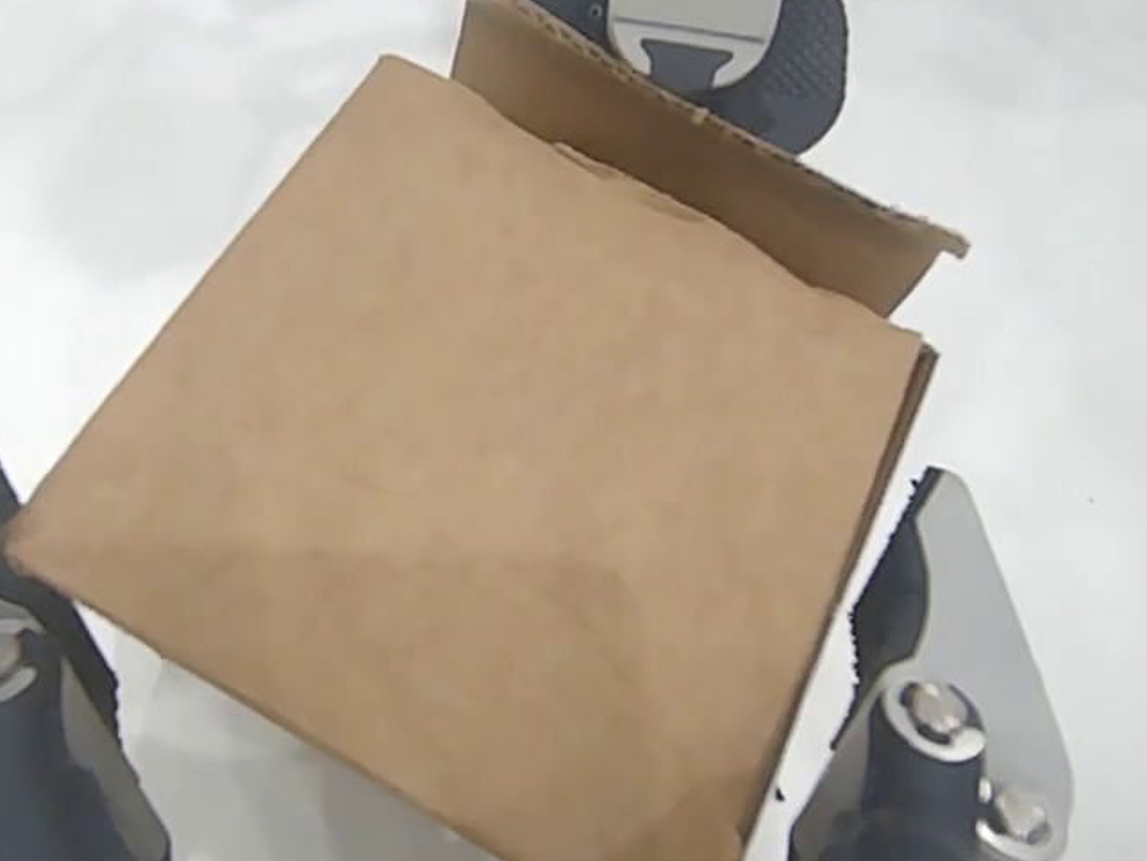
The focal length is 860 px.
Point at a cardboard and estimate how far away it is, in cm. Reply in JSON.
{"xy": [506, 465], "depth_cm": 9.9}
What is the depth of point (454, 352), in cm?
10.5
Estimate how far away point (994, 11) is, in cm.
25.7
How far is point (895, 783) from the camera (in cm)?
7.8
